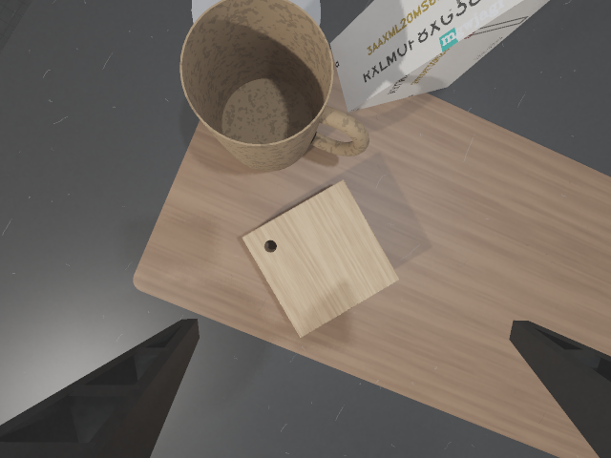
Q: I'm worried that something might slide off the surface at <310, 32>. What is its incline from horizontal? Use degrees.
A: 90
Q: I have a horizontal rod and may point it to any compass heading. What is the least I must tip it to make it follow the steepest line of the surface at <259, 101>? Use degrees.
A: 0
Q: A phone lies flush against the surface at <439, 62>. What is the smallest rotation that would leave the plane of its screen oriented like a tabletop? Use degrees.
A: 90
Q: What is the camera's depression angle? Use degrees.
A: 87
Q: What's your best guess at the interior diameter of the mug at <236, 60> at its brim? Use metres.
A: 0.075
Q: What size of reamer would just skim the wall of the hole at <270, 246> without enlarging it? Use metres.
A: 0.009
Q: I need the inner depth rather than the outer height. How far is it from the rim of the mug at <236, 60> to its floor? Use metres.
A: 0.094
